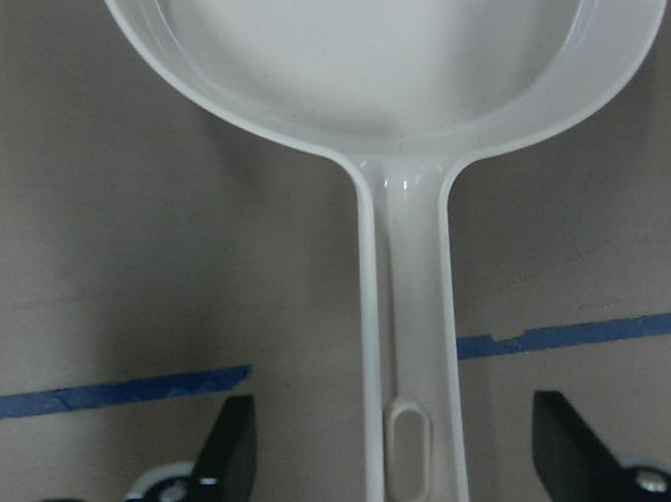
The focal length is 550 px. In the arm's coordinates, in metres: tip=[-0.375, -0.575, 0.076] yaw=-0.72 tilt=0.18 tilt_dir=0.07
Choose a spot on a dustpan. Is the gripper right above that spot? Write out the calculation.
Dustpan: at (381, 39)
Spot straight below the gripper: (386, 407)
Error right in the image ≈ 0.015 m
Error up in the image ≈ 0.138 m
Image right, in the arm's axes = (cos(yaw), sin(yaw)) = (cos(-0.72), sin(-0.72)) = (0.752, -0.659)
Image up, in the arm's axes = (-sin(yaw), cos(yaw)) = (0.659, 0.752)
Move = error right * image right + error up * image up = 0.015 * (0.752, -0.659) + 0.138 * (0.659, 0.752) = (0.102, 0.094) m
Target = tip + move = (-0.375, -0.575) + (0.102, 0.094) = (-0.273, -0.481) m
Distance to move = sqrt(0.102^2 + 0.094^2) = 0.139 m
Lined up (within 0.02 m)? 0.139 >= 0.02, so no
